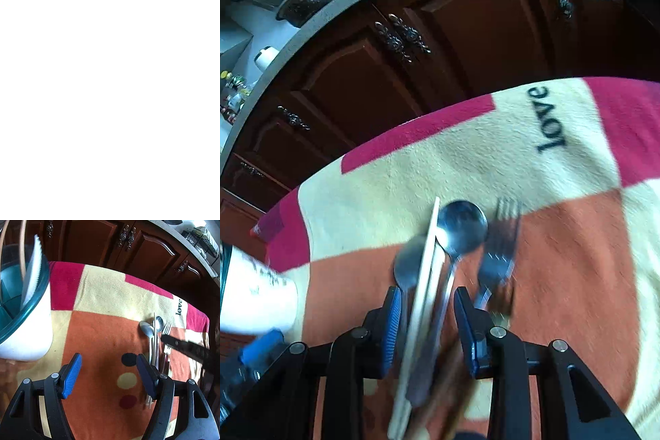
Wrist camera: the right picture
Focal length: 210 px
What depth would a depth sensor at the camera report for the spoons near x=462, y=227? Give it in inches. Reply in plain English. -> It's roughly 6.1 in from the lens.
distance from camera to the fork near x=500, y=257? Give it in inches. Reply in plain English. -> Around 5.5 in.
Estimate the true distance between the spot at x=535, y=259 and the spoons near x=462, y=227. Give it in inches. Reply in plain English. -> approx 2.3 in
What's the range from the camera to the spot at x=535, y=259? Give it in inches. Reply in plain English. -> Its depth is about 5.1 in.
